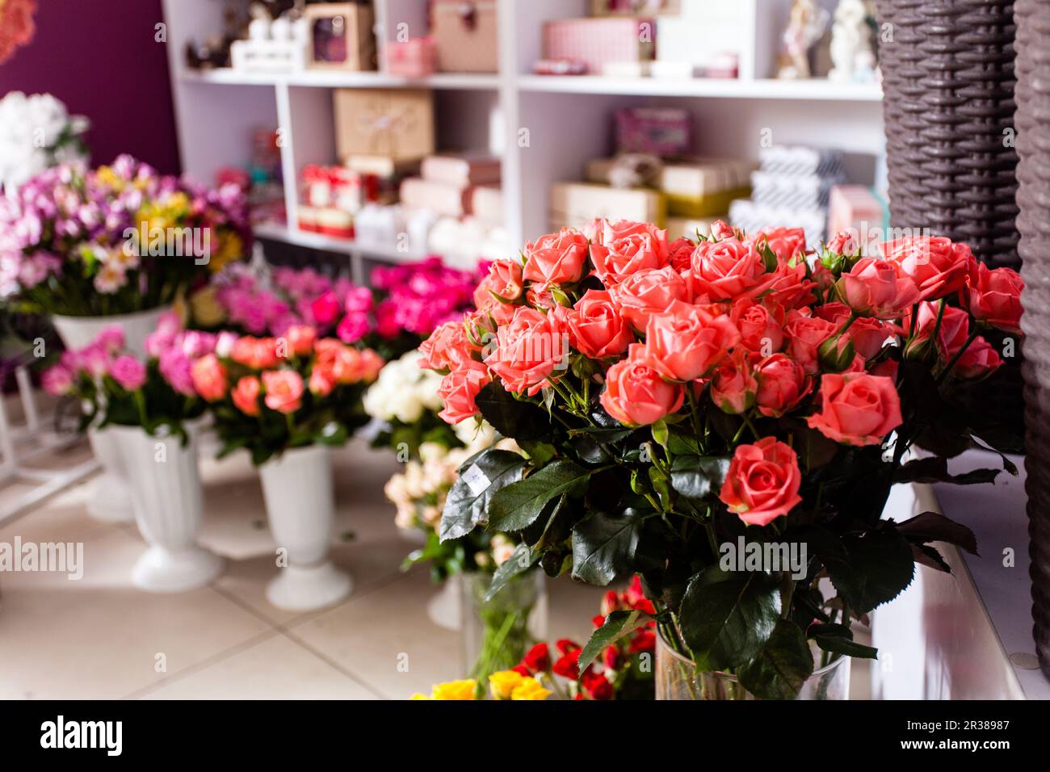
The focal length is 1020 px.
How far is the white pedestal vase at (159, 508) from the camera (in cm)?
231.8
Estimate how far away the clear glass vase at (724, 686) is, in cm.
79.0
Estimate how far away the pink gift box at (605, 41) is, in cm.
242.4
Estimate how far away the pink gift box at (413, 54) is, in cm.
280.9
